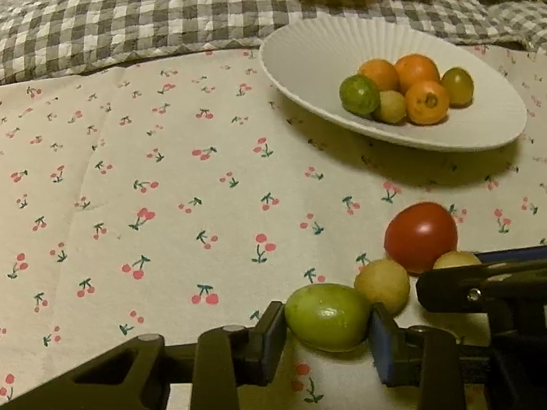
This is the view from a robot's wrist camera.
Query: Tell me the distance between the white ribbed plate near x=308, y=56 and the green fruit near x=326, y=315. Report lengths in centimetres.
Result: Approx. 23.8 cm.
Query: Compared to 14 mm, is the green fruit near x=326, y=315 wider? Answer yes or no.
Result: Yes.
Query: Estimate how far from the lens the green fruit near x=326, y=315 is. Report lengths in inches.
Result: Approx. 5.5 in.
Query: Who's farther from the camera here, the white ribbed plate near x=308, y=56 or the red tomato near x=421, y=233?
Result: The white ribbed plate.
